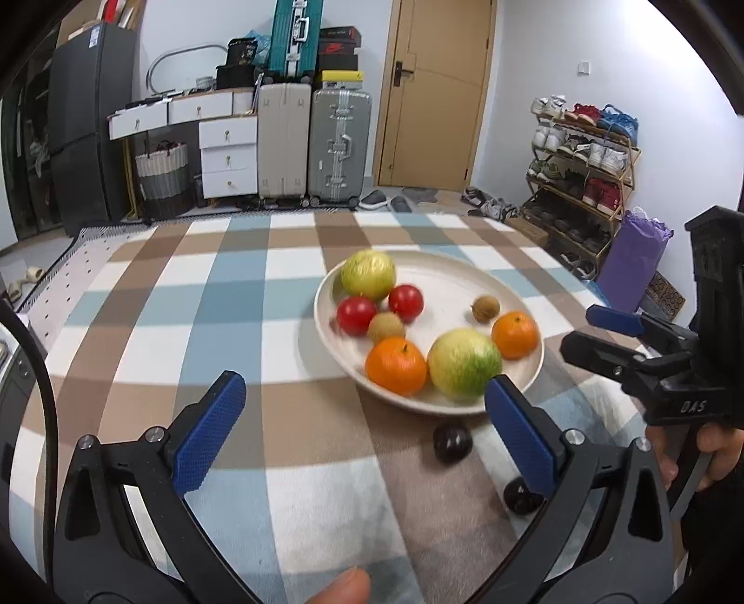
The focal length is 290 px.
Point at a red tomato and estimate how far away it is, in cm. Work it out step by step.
Location: (407, 300)
Edges: (392, 290), (421, 313)
Size in the image = sqrt((421 - 392)^2 + (313 - 290)^2) = 37 px
Actual size: about 3.4 cm
Distance = focal length * actual size / size in the image = 290 * 3.4 / 37 = 26.6 cm
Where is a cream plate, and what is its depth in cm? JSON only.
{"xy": [450, 284], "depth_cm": 32.3}
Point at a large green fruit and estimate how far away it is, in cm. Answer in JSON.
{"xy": [463, 359], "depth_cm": 18.2}
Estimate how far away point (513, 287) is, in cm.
36.0
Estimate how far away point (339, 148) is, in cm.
163.7
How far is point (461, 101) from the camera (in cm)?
201.8
